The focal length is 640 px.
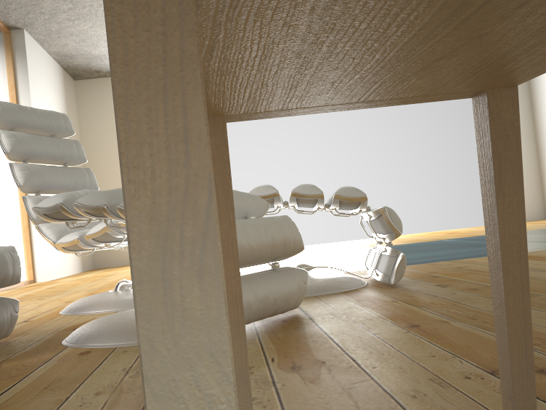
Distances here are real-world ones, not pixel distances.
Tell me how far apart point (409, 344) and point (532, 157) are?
804cm

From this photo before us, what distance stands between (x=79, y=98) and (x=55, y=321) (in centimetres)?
631

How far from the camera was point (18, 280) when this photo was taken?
6.57ft

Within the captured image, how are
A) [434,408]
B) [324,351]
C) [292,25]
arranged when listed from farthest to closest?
[324,351], [434,408], [292,25]

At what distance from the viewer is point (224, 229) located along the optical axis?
69cm

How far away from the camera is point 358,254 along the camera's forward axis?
487cm

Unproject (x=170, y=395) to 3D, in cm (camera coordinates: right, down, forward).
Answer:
(-4, 8, 27)

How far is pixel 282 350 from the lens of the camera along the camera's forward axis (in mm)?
1398

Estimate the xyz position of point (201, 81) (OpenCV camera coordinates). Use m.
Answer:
(-0.03, -0.05, 0.28)

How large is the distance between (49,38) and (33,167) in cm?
424

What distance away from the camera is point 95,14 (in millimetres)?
6019

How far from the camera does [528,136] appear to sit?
866cm

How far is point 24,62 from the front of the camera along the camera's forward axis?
6137 millimetres

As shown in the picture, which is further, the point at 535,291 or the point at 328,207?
the point at 328,207

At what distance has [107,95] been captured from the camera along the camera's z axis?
27.1ft

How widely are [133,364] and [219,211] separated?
2.73 ft

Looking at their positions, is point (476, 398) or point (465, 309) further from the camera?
point (465, 309)

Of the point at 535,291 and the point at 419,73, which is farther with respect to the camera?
the point at 535,291

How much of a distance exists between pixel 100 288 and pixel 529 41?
155 inches

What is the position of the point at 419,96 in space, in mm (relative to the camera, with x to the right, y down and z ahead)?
(157, -117, 700)

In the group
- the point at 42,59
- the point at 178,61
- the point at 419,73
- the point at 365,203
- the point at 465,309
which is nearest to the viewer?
the point at 178,61

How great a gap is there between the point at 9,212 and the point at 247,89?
5.55 m

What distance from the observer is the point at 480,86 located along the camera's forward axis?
0.68 meters
